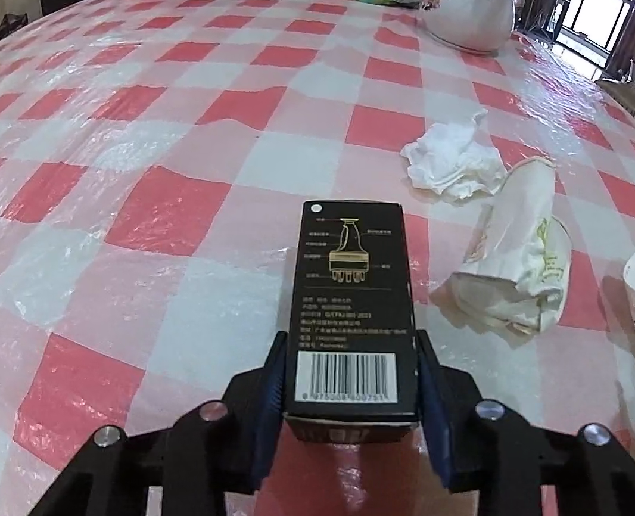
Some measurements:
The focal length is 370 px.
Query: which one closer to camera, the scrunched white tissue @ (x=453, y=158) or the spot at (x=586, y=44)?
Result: That's the scrunched white tissue @ (x=453, y=158).
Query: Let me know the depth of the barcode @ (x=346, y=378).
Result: 9.8 cm.
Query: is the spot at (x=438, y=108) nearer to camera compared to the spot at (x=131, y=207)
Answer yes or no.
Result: No.
